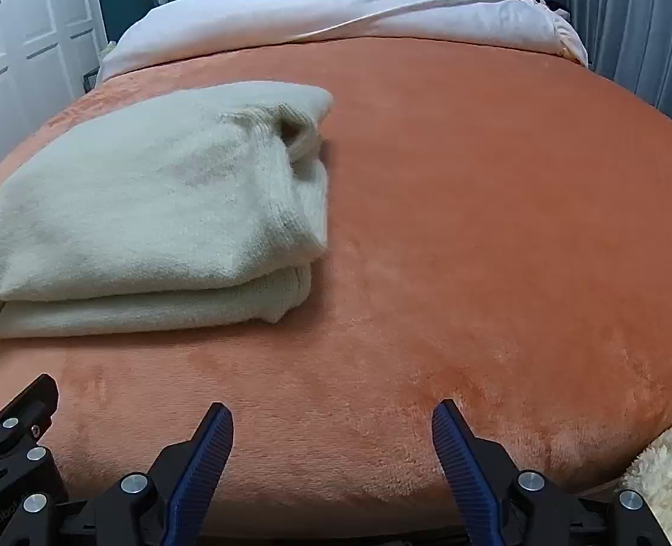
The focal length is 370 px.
quick check: the garment at (153, 214) or the spot at pixel (409, 453) closer to cam? Format: JSON
=> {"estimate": "spot at pixel (409, 453)"}
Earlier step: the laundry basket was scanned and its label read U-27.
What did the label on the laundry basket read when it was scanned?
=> The laundry basket's label read U-27.
What's the depth of the spot at pixel (588, 263) in this frame? Give it in centimetres. Format: JSON
=> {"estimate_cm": 21.5}
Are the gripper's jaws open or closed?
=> They are open.
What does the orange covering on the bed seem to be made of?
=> It seems to be made of a soft, plush fabric, like fleece or velvet.
Which is closer to the camera if you compare the spot at pixel (101, 351) and the spot at pixel (368, 461)? Format: JSON
=> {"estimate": "spot at pixel (368, 461)"}
Need the closer of the spot at pixel (564, 282) and the spot at pixel (298, 218) to the camera. Format: JSON
=> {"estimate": "spot at pixel (298, 218)"}
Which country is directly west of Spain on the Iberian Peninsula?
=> Portugal is directly west of Spain on the Iberian Peninsula.
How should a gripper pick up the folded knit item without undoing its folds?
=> Grip all the stacked layers together and lift slowly while keeping it level.
